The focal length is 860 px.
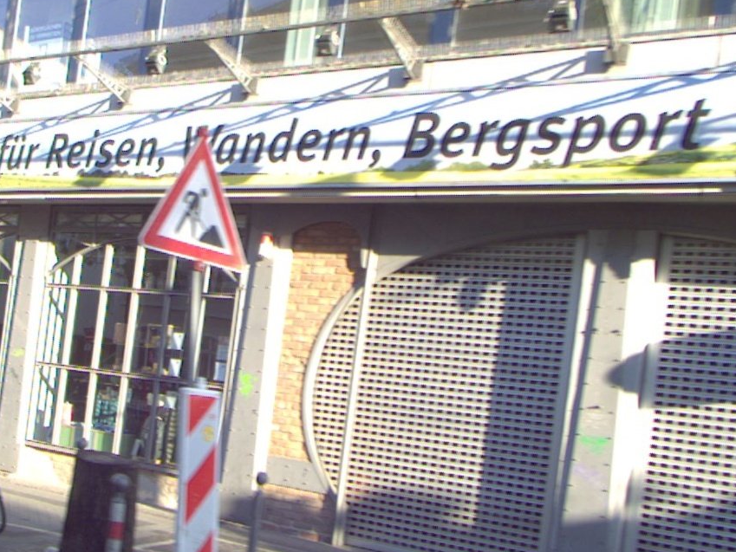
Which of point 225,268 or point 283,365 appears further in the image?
point 283,365

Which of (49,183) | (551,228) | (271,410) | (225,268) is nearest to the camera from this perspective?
(225,268)

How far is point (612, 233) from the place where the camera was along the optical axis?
28.7ft

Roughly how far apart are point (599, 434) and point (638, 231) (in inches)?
73.0

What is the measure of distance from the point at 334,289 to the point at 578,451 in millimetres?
3047

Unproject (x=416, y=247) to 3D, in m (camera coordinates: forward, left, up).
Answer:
(9.48, -0.48, 0.27)

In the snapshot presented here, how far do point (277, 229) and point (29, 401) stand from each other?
429cm

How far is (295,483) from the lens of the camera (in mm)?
9452

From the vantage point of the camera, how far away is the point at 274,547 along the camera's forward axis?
8.50 meters

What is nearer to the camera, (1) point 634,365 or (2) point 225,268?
(2) point 225,268

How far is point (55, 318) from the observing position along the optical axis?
11527 mm

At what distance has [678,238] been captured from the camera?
28.7 ft

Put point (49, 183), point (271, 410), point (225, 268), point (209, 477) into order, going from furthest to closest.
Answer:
point (49, 183)
point (271, 410)
point (225, 268)
point (209, 477)

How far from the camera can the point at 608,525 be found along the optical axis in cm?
824

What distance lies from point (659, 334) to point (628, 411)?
77 cm

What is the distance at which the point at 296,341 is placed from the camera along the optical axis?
9788 millimetres

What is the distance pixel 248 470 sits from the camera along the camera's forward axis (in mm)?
9628

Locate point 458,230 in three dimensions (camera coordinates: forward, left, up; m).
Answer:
(9.35, -0.89, 0.42)

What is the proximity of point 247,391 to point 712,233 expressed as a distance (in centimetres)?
487

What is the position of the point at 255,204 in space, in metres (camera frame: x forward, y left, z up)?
(10.05, 1.32, 0.80)

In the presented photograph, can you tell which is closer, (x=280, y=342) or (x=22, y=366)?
(x=280, y=342)

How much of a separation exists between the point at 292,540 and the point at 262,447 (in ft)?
3.71

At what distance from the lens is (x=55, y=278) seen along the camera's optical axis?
11521 millimetres
